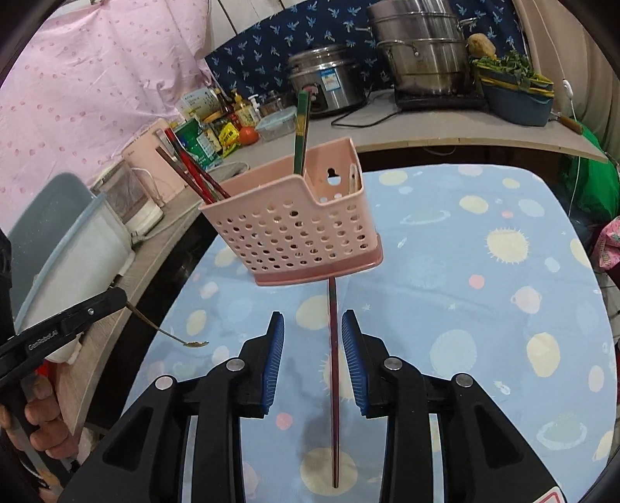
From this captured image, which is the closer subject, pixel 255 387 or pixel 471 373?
pixel 255 387

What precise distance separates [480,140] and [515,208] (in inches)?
8.43

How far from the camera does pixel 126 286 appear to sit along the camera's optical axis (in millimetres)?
388

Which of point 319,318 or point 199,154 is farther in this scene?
point 199,154

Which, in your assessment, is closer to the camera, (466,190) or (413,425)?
(413,425)

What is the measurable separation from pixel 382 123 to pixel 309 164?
41.6 cm

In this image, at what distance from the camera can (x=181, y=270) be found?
1.945 feet

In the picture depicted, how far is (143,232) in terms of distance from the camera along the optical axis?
512mm

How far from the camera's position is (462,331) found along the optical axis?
0.625ft

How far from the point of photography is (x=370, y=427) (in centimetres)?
16.9

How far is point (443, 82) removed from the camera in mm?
443

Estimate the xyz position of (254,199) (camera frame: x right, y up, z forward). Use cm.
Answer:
(-5.7, 6.0, 22.9)

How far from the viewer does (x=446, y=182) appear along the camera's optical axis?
0.343 metres

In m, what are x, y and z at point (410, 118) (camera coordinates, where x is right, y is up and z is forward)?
(0.261, 0.377, 0.517)

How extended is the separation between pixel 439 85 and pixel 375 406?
0.731 metres

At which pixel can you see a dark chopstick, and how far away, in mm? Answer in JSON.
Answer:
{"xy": [334, 386], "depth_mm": 208}

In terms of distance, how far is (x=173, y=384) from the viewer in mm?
62

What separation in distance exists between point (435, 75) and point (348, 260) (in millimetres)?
586
